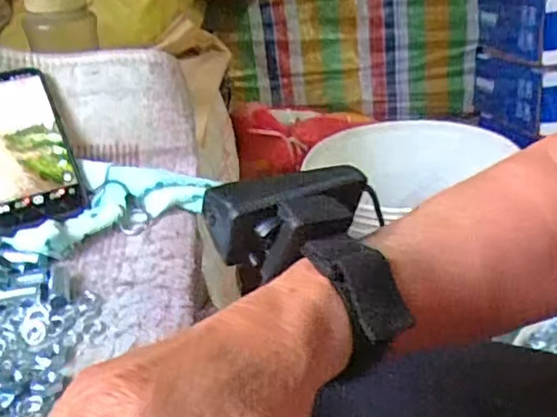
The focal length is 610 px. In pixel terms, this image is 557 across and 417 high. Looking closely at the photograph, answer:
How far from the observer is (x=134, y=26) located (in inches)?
38.02

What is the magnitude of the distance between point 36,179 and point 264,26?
908 millimetres

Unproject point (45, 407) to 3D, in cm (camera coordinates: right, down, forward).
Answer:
(-12.6, 10.8, 32.5)

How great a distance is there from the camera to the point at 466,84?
4.410 ft

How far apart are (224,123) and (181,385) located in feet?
2.43

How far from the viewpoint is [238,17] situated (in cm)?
128.7

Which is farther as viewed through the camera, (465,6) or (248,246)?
(465,6)

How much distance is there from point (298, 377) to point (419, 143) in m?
0.79

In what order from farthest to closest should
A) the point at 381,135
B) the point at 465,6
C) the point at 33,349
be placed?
the point at 465,6
the point at 381,135
the point at 33,349

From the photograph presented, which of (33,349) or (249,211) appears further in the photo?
(33,349)

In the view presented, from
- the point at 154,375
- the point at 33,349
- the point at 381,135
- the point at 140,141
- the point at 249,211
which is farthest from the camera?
the point at 381,135

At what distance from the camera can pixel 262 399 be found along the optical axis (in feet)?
0.59

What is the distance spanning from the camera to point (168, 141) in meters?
0.55

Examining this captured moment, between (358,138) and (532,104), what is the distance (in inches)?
14.29

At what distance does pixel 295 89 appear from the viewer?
4.551ft

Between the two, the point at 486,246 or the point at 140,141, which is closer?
the point at 486,246

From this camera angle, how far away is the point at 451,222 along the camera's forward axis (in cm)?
27.0

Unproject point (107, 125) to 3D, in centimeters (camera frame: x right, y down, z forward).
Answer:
(-15.3, -7.5, 54.0)

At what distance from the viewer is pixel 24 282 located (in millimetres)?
409

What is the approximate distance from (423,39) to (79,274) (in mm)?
1064

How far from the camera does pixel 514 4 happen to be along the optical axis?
3.518 feet

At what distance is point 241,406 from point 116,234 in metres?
0.31

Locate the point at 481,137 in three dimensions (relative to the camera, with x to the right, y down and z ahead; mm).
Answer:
(310, -108, 928)
